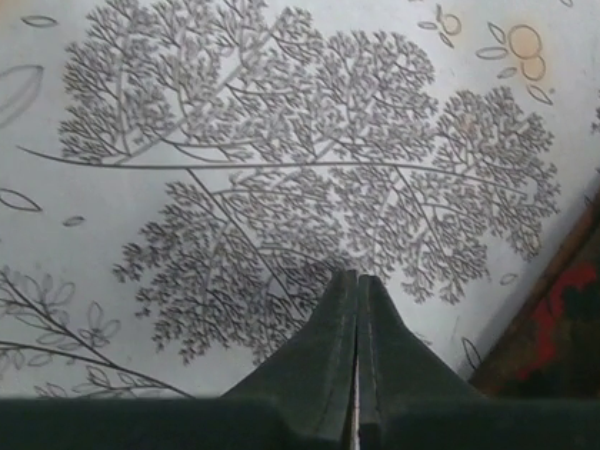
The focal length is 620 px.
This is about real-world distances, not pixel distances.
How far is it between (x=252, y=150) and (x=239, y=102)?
12 mm

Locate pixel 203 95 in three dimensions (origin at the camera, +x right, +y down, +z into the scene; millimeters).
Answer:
(-21, -30, 142)

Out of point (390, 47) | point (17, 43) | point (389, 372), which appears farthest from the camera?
point (390, 47)

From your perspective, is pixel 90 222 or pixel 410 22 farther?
pixel 410 22

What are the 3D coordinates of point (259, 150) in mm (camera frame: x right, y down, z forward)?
(-9, -17, 146)

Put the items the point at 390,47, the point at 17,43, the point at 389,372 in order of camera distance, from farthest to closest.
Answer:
the point at 390,47 > the point at 17,43 > the point at 389,372

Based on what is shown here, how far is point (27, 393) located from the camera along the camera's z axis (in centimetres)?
13.4

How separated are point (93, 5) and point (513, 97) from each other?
0.109 m

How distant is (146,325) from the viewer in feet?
0.459

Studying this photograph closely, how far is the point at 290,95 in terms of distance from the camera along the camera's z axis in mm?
148

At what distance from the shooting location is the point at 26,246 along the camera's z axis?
13.3 centimetres

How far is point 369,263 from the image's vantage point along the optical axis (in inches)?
6.11

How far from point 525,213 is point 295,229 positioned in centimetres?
6.8

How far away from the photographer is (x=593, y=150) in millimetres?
176

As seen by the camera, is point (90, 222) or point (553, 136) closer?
point (90, 222)

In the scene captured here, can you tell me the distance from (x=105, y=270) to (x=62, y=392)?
0.087ft

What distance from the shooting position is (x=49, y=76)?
0.132 m

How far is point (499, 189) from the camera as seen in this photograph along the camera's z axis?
0.545ft

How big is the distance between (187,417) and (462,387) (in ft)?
0.184

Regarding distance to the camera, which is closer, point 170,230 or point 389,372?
point 389,372

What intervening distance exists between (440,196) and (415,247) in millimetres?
16

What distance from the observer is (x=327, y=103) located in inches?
5.92

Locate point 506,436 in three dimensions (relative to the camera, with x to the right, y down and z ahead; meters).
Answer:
(0.011, 0.011, 0.032)
